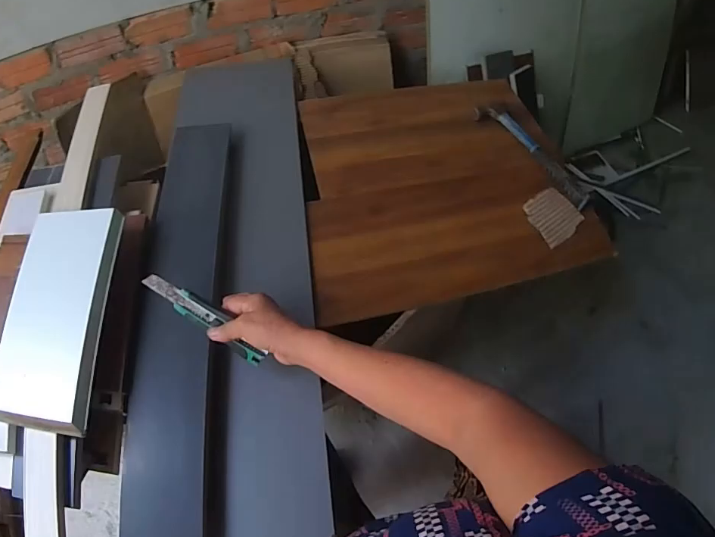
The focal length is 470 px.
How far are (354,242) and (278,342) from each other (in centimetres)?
25.4

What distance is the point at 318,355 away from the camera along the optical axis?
46.8 centimetres

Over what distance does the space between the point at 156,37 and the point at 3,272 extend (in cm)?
69.9

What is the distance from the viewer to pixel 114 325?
1.704 ft

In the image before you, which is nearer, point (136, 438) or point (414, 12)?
point (136, 438)

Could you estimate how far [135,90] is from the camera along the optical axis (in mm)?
953

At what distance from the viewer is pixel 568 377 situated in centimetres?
122.0

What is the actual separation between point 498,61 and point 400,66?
0.301 m

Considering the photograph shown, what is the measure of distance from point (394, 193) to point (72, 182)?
514 millimetres

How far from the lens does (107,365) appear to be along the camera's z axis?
1.661 ft

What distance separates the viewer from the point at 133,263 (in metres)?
0.571

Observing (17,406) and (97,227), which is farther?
(97,227)

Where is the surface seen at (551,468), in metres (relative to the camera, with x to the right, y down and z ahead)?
(0.132, 0.138, 0.275)

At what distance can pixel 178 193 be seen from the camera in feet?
2.217

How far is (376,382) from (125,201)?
1.650ft

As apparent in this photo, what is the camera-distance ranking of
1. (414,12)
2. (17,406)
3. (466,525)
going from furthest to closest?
(414,12), (17,406), (466,525)

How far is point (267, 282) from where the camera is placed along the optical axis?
637 mm

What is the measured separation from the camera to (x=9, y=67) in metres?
0.805

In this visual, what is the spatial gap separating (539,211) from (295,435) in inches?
20.17

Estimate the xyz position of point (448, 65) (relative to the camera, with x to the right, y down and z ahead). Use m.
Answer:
(0.247, -0.519, 1.116)

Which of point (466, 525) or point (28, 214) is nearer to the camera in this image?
point (466, 525)

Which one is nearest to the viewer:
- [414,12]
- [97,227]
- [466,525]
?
[466,525]

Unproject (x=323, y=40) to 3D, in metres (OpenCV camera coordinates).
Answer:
(-0.080, -0.584, 1.093)
